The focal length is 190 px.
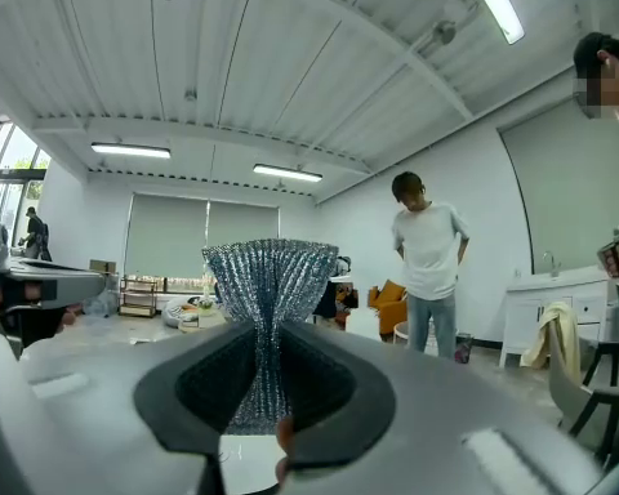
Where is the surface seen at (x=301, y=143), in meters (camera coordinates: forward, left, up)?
(2.671, 0.083, 1.542)

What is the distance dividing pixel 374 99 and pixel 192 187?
3.716 meters

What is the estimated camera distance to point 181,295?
11.101ft

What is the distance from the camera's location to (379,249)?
3448mm

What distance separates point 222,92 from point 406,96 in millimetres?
2051

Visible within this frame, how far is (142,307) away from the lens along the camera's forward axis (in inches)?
107.91

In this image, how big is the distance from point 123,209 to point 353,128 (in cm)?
449.3

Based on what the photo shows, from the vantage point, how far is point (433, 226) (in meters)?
1.108

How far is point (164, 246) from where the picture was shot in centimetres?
334.5

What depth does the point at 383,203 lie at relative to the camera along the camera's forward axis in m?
3.353

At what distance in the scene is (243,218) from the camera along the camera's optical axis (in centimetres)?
426.5

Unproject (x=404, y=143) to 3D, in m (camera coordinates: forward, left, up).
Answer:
(2.698, -1.515, 1.538)

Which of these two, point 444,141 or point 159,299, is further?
point 159,299

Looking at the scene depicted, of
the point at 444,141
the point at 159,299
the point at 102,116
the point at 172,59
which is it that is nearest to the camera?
the point at 172,59

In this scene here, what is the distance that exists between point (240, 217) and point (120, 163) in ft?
9.111

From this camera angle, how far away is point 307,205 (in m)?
4.985

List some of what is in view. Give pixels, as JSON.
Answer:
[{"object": "scrubber", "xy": [266, 284]}]

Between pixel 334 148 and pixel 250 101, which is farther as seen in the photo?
pixel 334 148
